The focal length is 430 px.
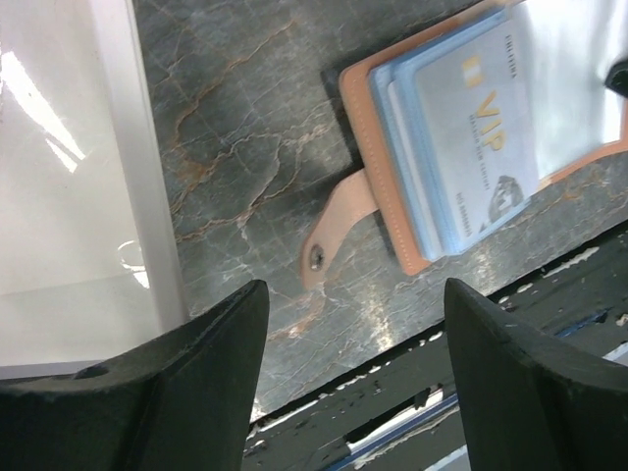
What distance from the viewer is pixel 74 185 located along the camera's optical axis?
15.7cm

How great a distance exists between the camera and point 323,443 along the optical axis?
253mm

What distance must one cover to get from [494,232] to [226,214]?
14.5 centimetres

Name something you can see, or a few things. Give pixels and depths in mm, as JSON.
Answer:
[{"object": "card holder", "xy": [358, 117], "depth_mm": 169}, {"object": "long white tray", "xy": [129, 146], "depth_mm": 157}]

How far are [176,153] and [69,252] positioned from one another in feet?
0.176

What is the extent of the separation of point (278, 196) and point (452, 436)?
22.2 cm

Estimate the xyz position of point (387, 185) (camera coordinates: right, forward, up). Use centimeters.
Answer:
(3.2, 18.5, 2.2)

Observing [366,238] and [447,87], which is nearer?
[447,87]

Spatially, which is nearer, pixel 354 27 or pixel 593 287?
pixel 354 27

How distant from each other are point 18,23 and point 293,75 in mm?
84

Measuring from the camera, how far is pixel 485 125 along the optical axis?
0.182 m

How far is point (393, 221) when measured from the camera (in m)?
0.191

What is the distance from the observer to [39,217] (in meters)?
0.158

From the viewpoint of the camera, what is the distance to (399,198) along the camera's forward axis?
0.189 m

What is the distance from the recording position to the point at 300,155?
17.7 centimetres

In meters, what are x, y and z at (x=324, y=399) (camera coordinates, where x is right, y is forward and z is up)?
(0.006, 0.239, -0.092)

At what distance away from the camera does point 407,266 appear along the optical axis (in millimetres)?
206

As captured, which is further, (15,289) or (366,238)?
(366,238)
